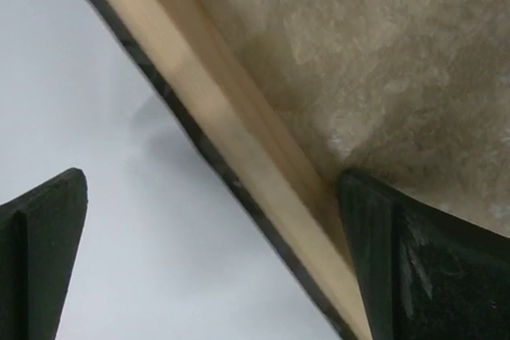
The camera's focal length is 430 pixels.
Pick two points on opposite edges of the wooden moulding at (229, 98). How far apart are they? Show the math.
Actual size ≈ 2.3 cm
Edge pixels: (198, 122), (252, 82)
Size in pixels = √((252 - 198)² + (122 - 82)²) = 67 px
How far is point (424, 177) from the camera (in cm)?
14.0
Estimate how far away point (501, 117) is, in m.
0.12
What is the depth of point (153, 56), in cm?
13.7
